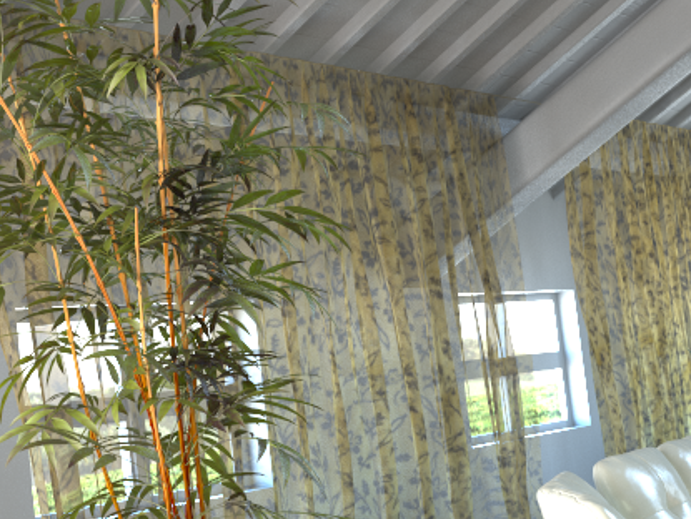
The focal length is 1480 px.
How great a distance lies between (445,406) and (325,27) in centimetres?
706

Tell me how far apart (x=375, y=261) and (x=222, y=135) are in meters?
1.44

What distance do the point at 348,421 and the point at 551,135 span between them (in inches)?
137

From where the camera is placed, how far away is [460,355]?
11759 mm

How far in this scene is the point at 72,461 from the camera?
11.7 feet

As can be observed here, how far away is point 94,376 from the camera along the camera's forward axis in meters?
9.73

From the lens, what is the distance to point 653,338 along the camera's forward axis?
753 inches

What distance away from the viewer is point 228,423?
4003 millimetres

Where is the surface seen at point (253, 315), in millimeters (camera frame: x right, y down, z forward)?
(-225, 138, 3690)

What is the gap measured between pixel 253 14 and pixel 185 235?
2.45m

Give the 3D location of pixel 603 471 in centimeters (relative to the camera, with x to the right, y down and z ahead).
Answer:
(78, 64, 444)

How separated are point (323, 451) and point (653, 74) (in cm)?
413

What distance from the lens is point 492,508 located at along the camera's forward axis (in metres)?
11.8

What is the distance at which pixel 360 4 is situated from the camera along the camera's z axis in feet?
21.8

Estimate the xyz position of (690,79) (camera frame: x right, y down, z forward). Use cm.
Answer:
(221, -116, 935)

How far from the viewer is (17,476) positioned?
610cm

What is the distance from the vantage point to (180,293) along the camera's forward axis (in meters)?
4.01

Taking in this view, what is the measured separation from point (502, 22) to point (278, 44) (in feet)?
4.48
